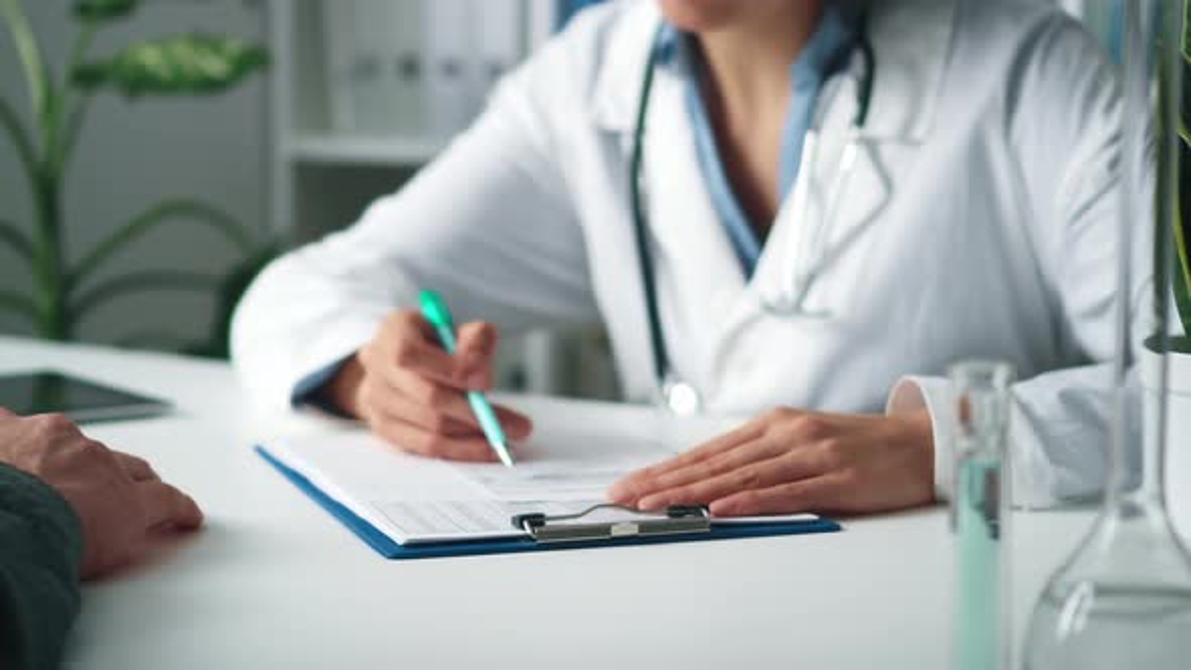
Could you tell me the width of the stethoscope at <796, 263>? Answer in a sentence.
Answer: The true width of the stethoscope at <796, 263> is 0.154 m.
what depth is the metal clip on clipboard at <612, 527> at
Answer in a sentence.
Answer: The range from the camera to the metal clip on clipboard at <612, 527> is 1.130 m.
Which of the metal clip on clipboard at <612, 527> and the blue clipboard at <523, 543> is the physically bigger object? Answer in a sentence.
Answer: Between the metal clip on clipboard at <612, 527> and the blue clipboard at <523, 543>, the physically larger object is the blue clipboard.
